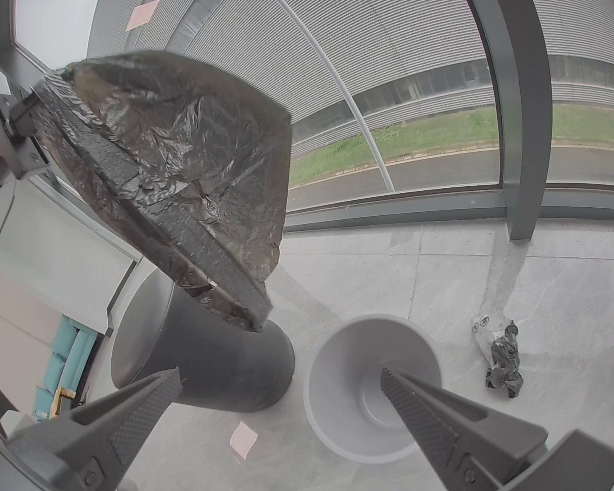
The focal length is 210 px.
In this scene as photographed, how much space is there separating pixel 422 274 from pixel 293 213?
25.08 inches

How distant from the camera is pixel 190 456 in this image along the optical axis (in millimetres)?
519

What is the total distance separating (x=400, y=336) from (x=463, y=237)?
42.0 centimetres

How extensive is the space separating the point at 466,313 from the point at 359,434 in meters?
0.377

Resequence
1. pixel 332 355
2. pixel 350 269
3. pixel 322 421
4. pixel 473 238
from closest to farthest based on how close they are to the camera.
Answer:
pixel 322 421 → pixel 332 355 → pixel 473 238 → pixel 350 269

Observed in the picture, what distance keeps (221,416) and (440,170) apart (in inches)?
44.59

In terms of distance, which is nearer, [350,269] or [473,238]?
[473,238]

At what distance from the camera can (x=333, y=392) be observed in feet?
1.241

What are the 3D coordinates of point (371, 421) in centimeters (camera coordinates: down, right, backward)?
(41.5, 17.0, -41.2)

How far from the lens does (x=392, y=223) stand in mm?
745

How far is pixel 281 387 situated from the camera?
1.758 ft

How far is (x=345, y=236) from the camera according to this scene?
838mm

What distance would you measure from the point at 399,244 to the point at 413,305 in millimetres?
217

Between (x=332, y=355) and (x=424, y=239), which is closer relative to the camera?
(x=332, y=355)

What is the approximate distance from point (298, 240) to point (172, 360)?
0.725 meters

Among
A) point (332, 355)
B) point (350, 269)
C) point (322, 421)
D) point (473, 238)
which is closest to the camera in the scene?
point (322, 421)

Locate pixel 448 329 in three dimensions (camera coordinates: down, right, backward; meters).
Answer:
(0.196, 0.357, -0.463)

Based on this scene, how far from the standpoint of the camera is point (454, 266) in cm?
54.6

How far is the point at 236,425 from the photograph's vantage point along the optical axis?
1.825 ft

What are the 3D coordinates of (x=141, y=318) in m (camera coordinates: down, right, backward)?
(0.148, -0.340, -0.347)

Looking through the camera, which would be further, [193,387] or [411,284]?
[411,284]

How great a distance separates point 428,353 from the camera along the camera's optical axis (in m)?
0.285

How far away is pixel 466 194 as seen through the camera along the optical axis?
23.41 inches
